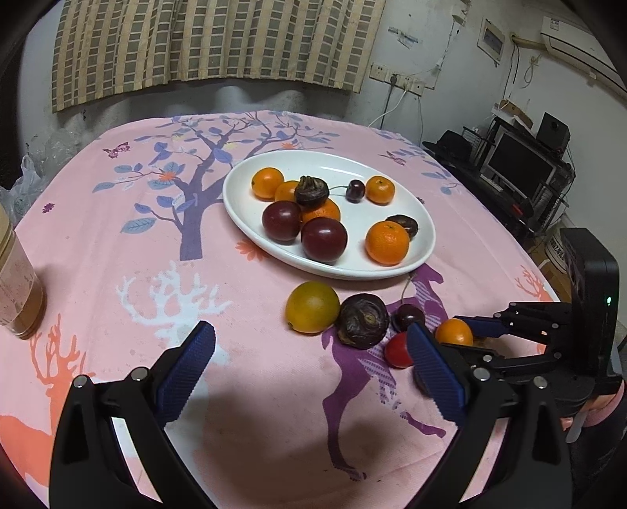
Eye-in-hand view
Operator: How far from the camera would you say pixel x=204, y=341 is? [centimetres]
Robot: 9.8
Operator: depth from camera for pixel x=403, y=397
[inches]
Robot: 6.1
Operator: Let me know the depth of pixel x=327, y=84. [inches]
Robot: 30.9
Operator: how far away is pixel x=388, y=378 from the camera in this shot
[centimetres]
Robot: 16.4
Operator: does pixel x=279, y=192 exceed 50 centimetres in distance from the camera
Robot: No
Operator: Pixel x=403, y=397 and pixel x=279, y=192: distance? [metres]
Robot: 0.232
